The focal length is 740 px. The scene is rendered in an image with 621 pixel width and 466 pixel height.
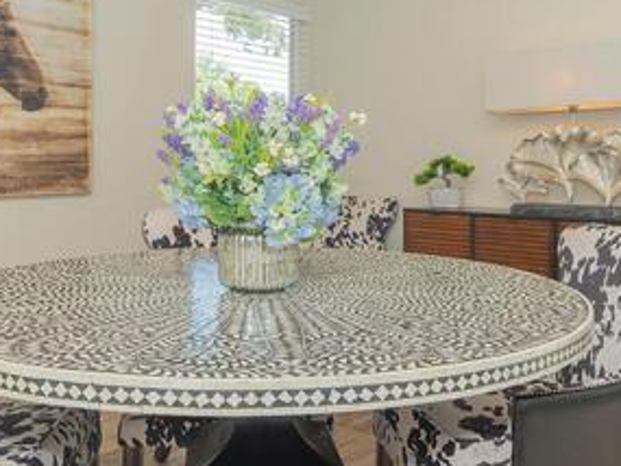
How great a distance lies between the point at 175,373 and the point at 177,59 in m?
3.16

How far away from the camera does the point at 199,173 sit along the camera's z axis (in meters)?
1.74

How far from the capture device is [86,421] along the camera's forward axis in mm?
1933

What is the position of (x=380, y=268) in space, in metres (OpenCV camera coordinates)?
(0.21, 0.10, 2.21)

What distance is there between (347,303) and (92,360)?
64cm

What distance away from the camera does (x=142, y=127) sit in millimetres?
3895

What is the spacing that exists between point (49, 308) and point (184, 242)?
1.33 m

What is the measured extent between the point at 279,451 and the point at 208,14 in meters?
3.05

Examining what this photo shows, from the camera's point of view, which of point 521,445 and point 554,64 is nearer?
point 521,445

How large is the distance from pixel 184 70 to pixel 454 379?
323 centimetres

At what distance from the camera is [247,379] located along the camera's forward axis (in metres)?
1.14

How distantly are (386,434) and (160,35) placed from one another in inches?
105

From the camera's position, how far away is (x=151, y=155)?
396 cm

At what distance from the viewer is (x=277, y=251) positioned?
5.91ft

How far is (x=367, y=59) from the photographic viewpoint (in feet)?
15.2

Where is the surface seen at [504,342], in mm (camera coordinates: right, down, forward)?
(348, 194, 1330)

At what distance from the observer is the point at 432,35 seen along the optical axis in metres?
4.32

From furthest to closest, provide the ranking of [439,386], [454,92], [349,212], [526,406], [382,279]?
[454,92] → [349,212] → [382,279] → [526,406] → [439,386]

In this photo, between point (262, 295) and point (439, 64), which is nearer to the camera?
point (262, 295)

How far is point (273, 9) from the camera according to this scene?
4580 mm

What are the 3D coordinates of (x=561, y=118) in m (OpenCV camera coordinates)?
(1.32, -0.61, 3.82)

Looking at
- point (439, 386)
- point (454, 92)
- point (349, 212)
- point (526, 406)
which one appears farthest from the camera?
point (454, 92)

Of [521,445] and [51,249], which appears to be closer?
[521,445]
